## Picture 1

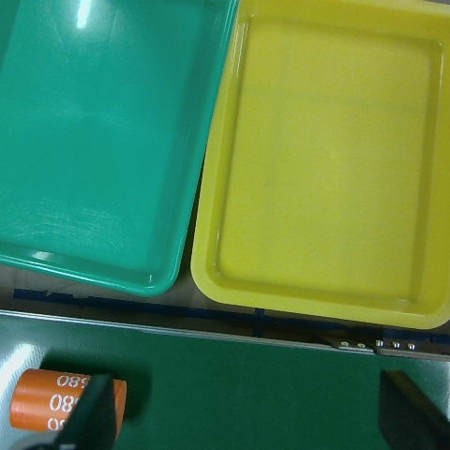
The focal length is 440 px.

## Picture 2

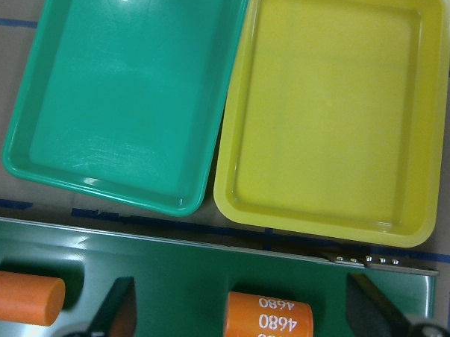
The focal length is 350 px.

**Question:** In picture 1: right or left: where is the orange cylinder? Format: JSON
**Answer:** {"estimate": "left"}

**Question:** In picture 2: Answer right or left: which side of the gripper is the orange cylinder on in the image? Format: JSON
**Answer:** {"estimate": "left"}

